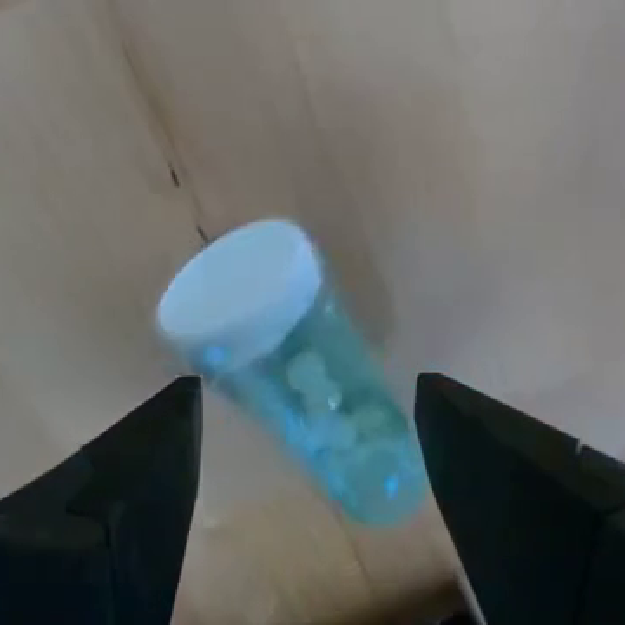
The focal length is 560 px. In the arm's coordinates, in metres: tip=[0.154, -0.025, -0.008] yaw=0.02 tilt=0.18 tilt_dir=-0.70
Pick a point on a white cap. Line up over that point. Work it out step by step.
White cap: pixel (207, 311)
Where the gripper would land: (308, 381)
Offset right in the image ≈ -0.020 m
Offset up in the image ≈ 0.019 m
Image right, in the arm's axes = (cos(yaw), sin(yaw)) = (cos(0.02), sin(0.02)) = (1.000, 0.020)
Image up, in the arm's axes = (-sin(yaw), cos(yaw)) = (-0.020, 1.000)
Move = offset right × image right + offset up × image up = -0.020 × (1.000, 0.020) + 0.019 × (-0.020, 1.000) = (-0.020, 0.019) m
Goal = tip + move = (0.154, -0.025) + (-0.020, 0.019) = (0.134, -0.006) m
Distance to move = √((-0.020)² + 0.019²) = 0.028 m
Lined up before moving (within 0.02 m)? 0.028 ≥ 0.02, so no
